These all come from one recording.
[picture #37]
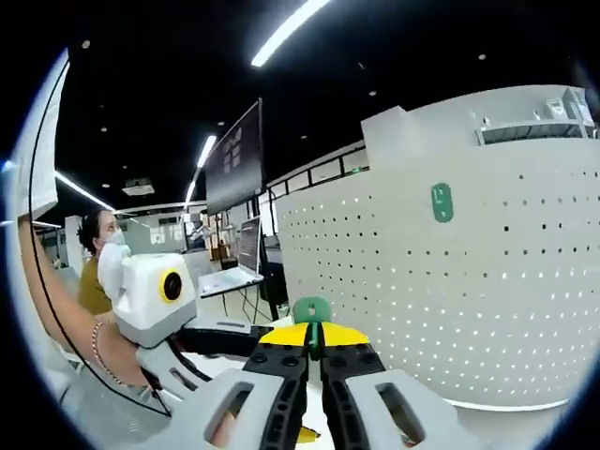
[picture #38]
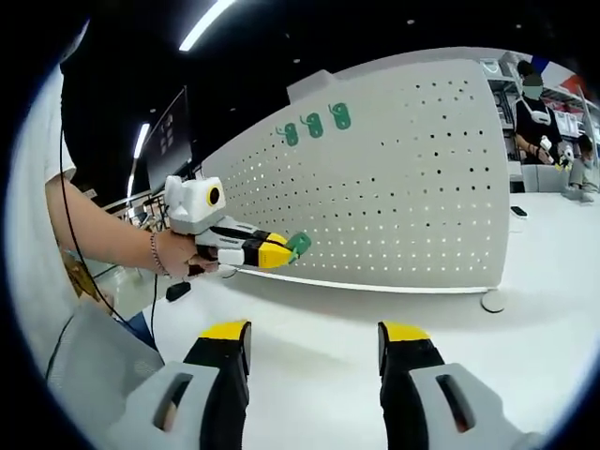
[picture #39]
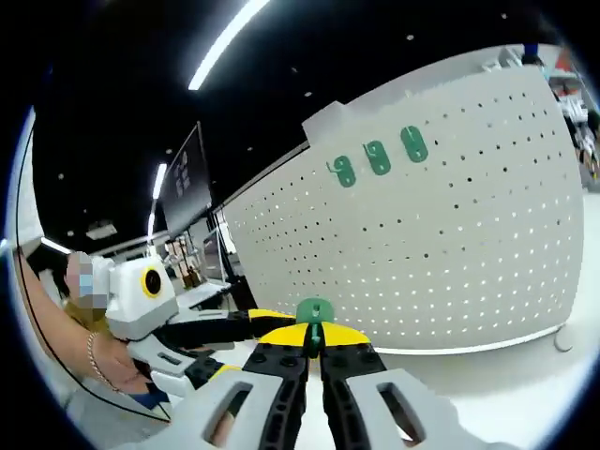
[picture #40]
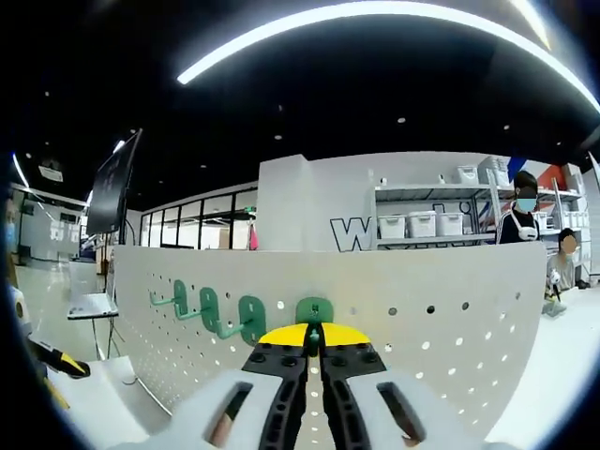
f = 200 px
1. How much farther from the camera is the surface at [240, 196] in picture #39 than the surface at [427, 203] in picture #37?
229 millimeters
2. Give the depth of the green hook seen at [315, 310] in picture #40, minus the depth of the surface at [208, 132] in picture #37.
-2467 millimeters
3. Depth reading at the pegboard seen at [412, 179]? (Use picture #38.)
256 millimeters
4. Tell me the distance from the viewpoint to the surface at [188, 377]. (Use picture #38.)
46 millimeters
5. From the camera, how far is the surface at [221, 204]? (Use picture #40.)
4015 millimeters
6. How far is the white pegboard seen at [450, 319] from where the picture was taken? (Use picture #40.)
97 millimeters
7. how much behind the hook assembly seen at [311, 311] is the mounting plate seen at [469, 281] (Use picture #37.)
49 millimeters
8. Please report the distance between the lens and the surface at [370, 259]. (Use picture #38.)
341 millimeters
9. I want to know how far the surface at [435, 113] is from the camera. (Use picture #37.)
1957 millimeters
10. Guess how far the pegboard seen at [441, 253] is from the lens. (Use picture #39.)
210 millimeters
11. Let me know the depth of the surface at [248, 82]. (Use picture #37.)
1839 millimeters
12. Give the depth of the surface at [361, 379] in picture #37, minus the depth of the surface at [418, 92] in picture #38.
-147 millimeters
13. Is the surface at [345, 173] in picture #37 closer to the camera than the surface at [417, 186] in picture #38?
No
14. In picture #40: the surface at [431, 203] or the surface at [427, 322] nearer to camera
The surface at [427, 322]
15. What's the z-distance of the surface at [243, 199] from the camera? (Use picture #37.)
681 millimeters
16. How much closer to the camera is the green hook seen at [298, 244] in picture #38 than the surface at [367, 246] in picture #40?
2250 millimeters
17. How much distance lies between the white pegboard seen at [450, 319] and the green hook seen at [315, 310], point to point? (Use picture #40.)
92 millimeters
